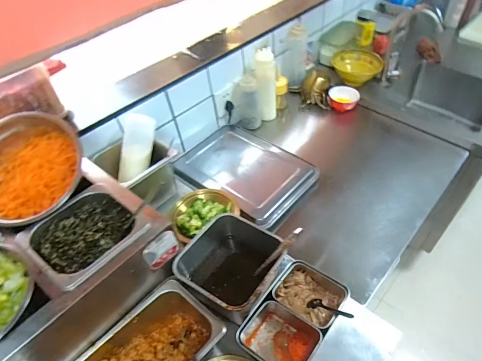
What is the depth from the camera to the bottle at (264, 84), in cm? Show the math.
Opposite edges: (262, 47), (271, 120)
Real size parallel to the image plane: about 24.4 cm
Apparent size = sqrt((271 - 262)^2 + (120 - 47)^2) = 74 px
Focal length: about 330 px
Depth = focal length * real size / apparent size = 330 * 24.4 / 74 = 108.8 cm
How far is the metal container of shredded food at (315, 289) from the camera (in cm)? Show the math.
Opposite edges: (277, 279), (337, 316)
Real size parallel to the image plane: about 15.2 cm
Apparent size = sqrt((337 - 277)^2 + (316 - 279)^2) = 70 px
Depth = focal length * real size / apparent size = 330 * 15.2 / 70 = 71.7 cm
